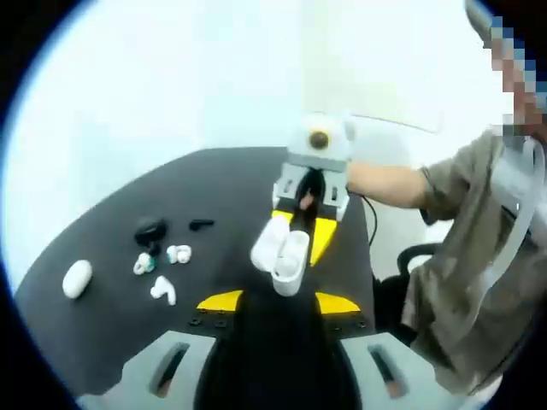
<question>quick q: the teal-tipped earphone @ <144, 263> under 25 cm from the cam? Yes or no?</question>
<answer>yes</answer>
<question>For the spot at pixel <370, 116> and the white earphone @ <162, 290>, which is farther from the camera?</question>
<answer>spot at pixel <370, 116></answer>
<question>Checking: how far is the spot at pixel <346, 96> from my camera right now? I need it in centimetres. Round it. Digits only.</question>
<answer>55</answer>
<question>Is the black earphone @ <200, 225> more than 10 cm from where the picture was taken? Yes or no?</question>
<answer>yes</answer>
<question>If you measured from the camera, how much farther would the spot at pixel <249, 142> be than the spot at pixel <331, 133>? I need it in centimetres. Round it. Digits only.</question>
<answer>55</answer>
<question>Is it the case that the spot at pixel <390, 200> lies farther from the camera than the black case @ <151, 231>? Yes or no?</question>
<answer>yes</answer>
